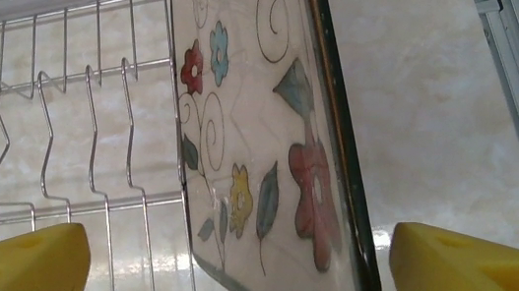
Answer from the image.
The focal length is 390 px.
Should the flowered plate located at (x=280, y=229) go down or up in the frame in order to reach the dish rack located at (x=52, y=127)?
up

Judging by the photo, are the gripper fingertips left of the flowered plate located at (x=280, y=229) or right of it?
left

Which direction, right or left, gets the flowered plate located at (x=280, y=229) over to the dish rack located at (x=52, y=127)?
left

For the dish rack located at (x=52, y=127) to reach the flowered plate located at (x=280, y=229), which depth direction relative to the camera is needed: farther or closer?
closer

